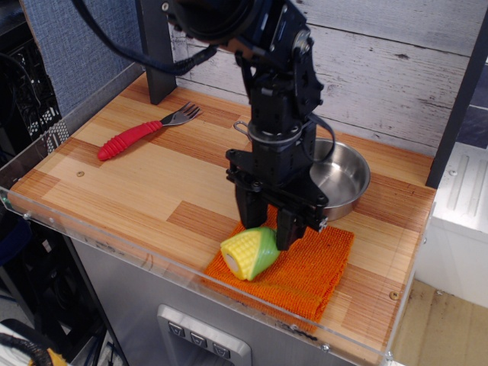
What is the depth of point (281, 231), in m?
0.37
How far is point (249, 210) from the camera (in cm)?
39.9
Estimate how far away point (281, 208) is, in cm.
36.3
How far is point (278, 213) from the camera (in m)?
0.36
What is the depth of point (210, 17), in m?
0.22
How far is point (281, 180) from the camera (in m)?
0.35
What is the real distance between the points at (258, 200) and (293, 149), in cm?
7.3
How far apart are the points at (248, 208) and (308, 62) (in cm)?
14.3
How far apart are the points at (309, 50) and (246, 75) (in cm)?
4.8
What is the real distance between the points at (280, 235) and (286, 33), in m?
0.17
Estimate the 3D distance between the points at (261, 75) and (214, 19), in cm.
11.0
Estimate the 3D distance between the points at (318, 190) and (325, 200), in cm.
1.2
